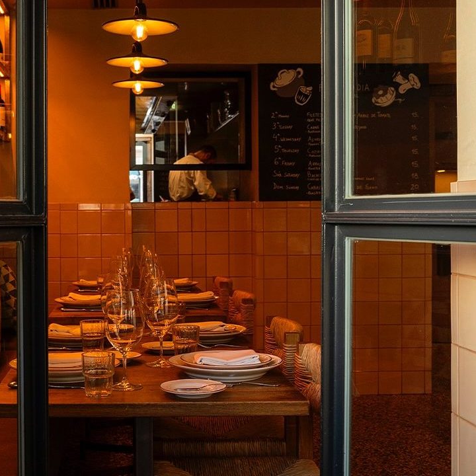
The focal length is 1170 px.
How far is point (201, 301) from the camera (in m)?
4.232
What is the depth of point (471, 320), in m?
2.025
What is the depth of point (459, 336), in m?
2.036
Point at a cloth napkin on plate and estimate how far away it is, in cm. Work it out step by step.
Location: (227, 357)
Edge pixels: (193, 357), (260, 357)
Apparent span = 260 - 193 = 67 px
True span ≈ 16.9 cm
Distance = focal length * true span / apparent span = 1170 * 16.9 / 67 = 295.1 cm
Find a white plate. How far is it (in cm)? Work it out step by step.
Location: (225, 373)
Edge pixels: (168, 359), (279, 364)
Apparent span = sqrt((279 - 168)^2 + (364 - 359)^2) = 111 px
True span ≈ 27.9 cm
Distance = focal length * true span / apparent span = 1170 * 27.9 / 111 = 294.1 cm
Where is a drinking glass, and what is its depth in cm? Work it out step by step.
Location: (123, 326)
Edge pixels: (123, 289), (125, 391)
Apparent span = sqrt((125 - 123)^2 + (391 - 289)^2) = 102 px
True span ≈ 25.2 cm
Distance = focal length * true span / apparent span = 1170 * 25.2 / 102 = 289.1 cm
